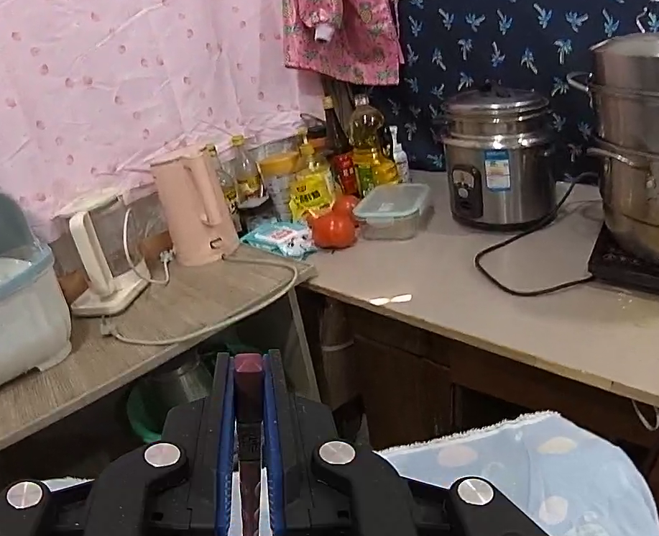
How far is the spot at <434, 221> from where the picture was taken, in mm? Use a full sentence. The depth of the spot at <434, 221> is 988 mm.
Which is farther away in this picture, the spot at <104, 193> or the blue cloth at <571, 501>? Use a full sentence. Of the pair the spot at <104, 193> and the blue cloth at <571, 501>, the one farther out is the spot at <104, 193>.
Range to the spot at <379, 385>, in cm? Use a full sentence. The spot at <379, 385> sits 104.9 cm from the camera.
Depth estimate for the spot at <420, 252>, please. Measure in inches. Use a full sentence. The spot at <420, 252> lies at roughly 34.3 in from the camera.
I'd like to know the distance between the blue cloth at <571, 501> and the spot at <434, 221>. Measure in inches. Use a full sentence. Between the blue cloth at <571, 501> and the spot at <434, 221>, the distance is 28.4 in.
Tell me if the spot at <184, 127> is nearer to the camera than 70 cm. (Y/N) N
